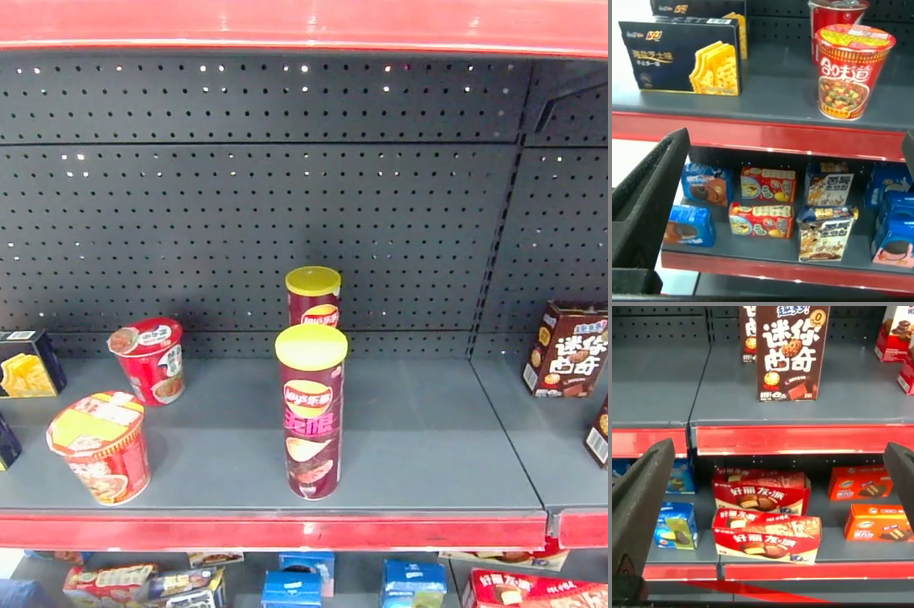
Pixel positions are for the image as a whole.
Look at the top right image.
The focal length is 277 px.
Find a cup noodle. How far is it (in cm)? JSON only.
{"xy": [851, 69], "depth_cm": 31.2}
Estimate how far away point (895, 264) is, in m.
0.612
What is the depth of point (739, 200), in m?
0.731
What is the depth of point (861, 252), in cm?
64.0
